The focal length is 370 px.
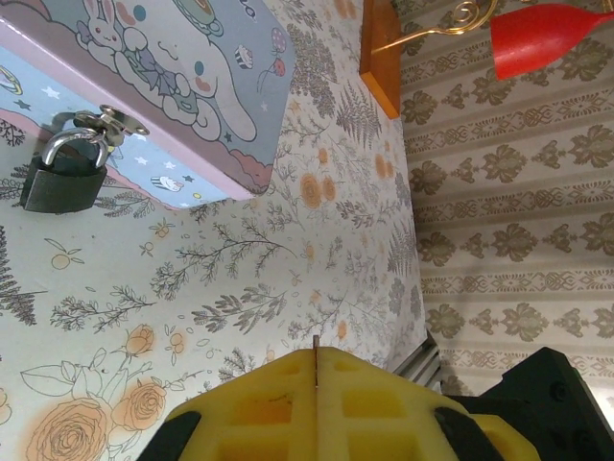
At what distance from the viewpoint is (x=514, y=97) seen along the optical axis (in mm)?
649

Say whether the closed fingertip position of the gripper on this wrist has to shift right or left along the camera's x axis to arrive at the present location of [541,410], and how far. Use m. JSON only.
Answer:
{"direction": "right", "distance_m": 0.078}

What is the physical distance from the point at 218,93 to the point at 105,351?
0.156 meters

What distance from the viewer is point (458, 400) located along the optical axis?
11.8 centimetres

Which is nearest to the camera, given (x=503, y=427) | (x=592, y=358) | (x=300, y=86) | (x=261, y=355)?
(x=503, y=427)

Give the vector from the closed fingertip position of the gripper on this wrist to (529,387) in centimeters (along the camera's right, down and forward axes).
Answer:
(7.8, 2.3, 4.2)

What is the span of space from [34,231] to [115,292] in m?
0.053

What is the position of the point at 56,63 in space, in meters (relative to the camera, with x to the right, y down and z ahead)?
(-0.093, -0.061, 0.135)

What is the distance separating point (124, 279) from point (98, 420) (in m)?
0.077

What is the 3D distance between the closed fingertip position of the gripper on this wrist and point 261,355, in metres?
0.235

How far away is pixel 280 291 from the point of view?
0.345 m

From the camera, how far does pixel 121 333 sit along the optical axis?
0.710ft

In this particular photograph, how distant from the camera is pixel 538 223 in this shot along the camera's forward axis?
0.635 metres

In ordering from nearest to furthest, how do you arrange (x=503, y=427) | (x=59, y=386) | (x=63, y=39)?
1. (x=503, y=427)
2. (x=63, y=39)
3. (x=59, y=386)

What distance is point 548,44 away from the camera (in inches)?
18.07

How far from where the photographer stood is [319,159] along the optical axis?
1.417 feet

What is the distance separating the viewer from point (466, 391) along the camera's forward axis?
70.5 cm

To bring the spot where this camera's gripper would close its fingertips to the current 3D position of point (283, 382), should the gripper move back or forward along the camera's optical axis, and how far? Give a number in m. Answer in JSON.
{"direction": "back", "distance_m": 0.020}

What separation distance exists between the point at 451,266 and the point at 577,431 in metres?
0.625

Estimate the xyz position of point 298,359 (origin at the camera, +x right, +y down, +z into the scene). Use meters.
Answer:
(-0.003, 0.029, 0.084)

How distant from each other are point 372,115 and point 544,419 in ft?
1.703

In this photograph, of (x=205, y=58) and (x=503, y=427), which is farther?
(x=205, y=58)

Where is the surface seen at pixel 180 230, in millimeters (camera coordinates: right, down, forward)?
(-90, 0, 260)

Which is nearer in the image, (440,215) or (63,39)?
(63,39)

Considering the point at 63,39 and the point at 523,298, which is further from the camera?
the point at 523,298

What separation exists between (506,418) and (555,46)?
51.2 cm

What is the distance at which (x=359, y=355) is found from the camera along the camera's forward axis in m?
0.459
